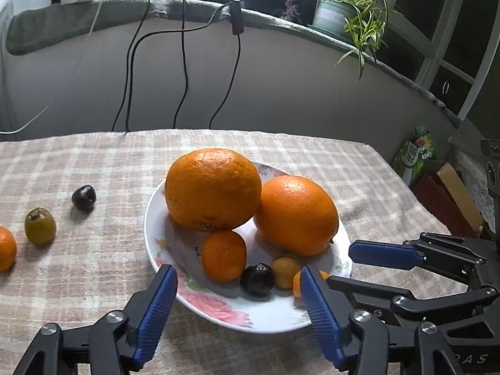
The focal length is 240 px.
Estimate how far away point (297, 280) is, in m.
0.168
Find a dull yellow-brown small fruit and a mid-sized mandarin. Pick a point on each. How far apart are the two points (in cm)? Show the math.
Dull yellow-brown small fruit: at (285, 271), depth: about 17.6 cm
Mid-sized mandarin: at (224, 255), depth: about 16.6 cm
Gap in the image plane: about 4.7 cm
Depth gap = 17.6 - 16.6 = 1.0 cm
Total distance = sqrt(gap in the image plane^2 + depth gap^2) = sqrt(4.7^2 + 1.0^2) = 4.8 cm
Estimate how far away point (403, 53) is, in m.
1.187
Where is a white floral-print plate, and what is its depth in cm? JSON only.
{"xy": [240, 321], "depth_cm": 13.8}
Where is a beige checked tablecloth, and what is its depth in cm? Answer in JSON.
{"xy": [46, 165], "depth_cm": 22.5}
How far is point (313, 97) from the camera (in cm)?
51.0
